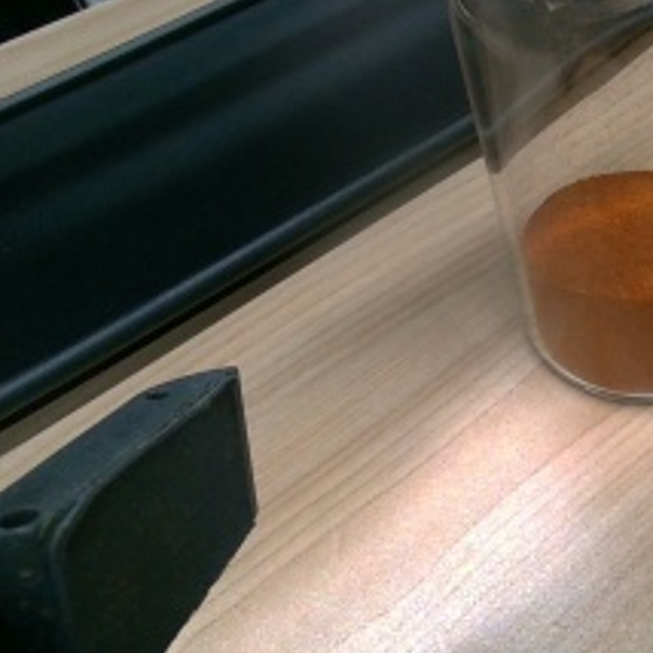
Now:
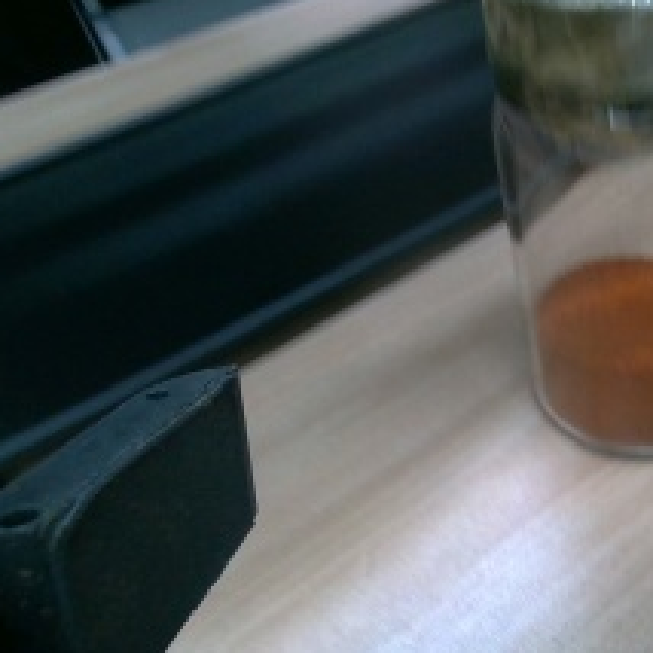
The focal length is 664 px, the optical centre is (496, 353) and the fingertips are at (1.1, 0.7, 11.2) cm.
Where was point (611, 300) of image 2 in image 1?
[612, 221]
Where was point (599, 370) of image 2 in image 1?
[601, 306]
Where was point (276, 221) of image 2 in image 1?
[240, 163]
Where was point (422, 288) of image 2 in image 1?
[400, 226]
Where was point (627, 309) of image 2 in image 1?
[630, 231]
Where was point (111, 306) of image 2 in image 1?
[59, 266]
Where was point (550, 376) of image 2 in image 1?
[544, 316]
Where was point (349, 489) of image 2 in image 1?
[320, 457]
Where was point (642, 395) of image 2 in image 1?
out of view
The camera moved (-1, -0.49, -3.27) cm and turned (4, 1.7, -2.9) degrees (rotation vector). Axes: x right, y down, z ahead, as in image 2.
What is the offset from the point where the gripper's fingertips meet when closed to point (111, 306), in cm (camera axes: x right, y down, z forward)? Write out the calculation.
In image 1: (59, 266)
Lens distortion: small
With the camera's turn undone = (59, 266) rotated by (-4, -1.7, 2.9) degrees = (38, 289)
Parallax in x = 38 - 111 = -73 px
Pixels from centre = 38 - 496 = -458 px
Depth = (focal length × move right - pixels from centre × move ahead) / parallax = (664 × (-1) - (-458) × (-3.27)) / (-73) = (-664 - 1497.66) / (-73) = -2161.66 / (-73) = 29.6 cm
Right of the camera = (x - centre x) × depth / focal length = (111 - 496) × 29.6 / 664 = -17.2 cm
Down from the camera = (y - centre y) × depth / focal length = (306 - 353) × 29.6 / 664 = -2.1 cm
Offset = (right, down, depth) - fingertips = (-17.2, -2.1, 29.6) - (1.1, 0.7, 11.2) = (-18.3, -2.8, 18.4) cm
Between the fingers? no
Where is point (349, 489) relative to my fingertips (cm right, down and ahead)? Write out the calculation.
In image 1: (320, 457)
Lens distortion: small
With the camera's turn undone = (320, 457) rotated by (-4, -1.7, 2.9) degrees = (290, 496)
Parallax in x = 290 - 349 = -59 px
Pixels from centre = 290 - 496 = -206 px
Depth = (focal length × move right - pixels from centre × move ahead) / parallax = (664 × (-1) - (-206) × (-3.27)) / (-59) = (-664 - 673.62) / (-59) = -1337.62 / (-59) = 22.7 cm
Right of the camera = (x - centre x) × depth / focal length = (349 - 496) × 22.7 / 664 = -5.0 cm
Down from the camera = (y - centre y) × depth / focal length = (489 - 353) × 22.7 / 664 = 4.6 cm
Offset = (right, down, depth) - fingertips = (-5.0, 4.6, 22.7) - (1.1, 0.7, 11.2) = (-6.1, 3.9, 11.5) cm
Between the fingers? no
